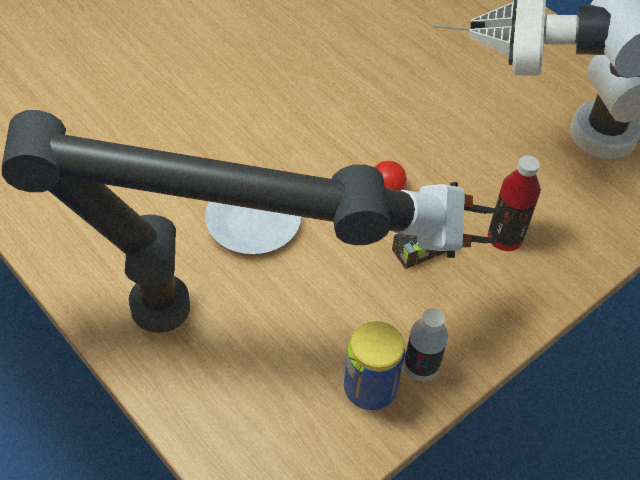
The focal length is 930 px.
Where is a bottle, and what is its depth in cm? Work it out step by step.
Position in the image: (426, 346)
Opposite edges: (409, 340), (444, 349)
Size in pixels = sqrt((444 - 409)**2 + (349 - 340)**2) = 36 px
True size ~ 4.9 cm
Depth = focal length * true size / size in pixels = 930 * 4.9 / 36 = 126.6 cm
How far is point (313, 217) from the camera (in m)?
1.117
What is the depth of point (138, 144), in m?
1.600
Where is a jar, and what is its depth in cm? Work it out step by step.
Position in the image: (374, 365)
Opposite edges: (346, 361), (401, 369)
Size in pixels = sqrt((401 - 346)**2 + (369 - 361)**2) = 56 px
True size ~ 7.4 cm
Depth = focal length * true size / size in pixels = 930 * 7.4 / 56 = 122.9 cm
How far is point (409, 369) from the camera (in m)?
1.333
